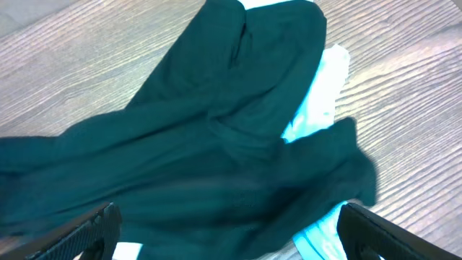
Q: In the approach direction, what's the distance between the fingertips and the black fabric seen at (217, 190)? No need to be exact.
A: Estimated 8 inches.
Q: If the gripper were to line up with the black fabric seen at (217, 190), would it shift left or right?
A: Left, that's it.
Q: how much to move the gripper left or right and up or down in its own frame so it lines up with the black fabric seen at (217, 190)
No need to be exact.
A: Move the gripper 1 inch to the left and 6 inches down.
